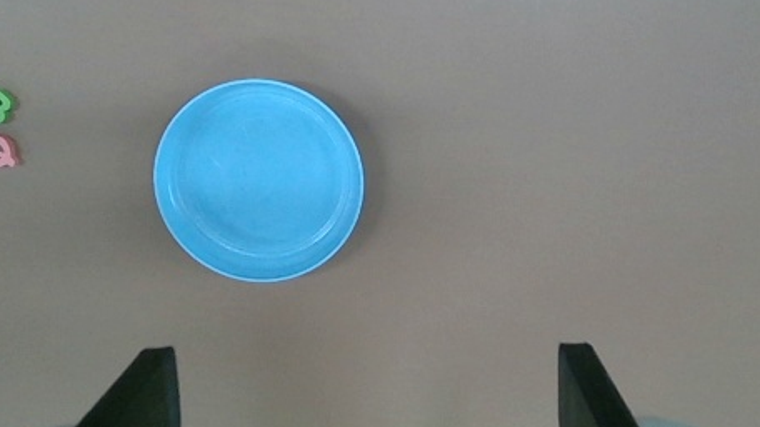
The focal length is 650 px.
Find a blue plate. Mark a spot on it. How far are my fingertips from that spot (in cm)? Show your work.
Where the fingertips would meet: pixel (368, 356), depth: about 16.4 cm
Blue plate: pixel (257, 160), depth: about 62.5 cm
Ahead = object depth - fingertip depth = 62.5 - 16.4 = 46.1 cm
Right of the fingertips: about -13.7 cm
Down from the fingertips: about -2.1 cm
Distance = sqrt(ahead^2 + right^2 + down^2) = sqrt(46.1^2 + (-13.7)^2 + (-2.1)^2) = 48.1 cm
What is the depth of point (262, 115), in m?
0.617
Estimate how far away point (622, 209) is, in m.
0.637
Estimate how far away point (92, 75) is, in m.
0.616
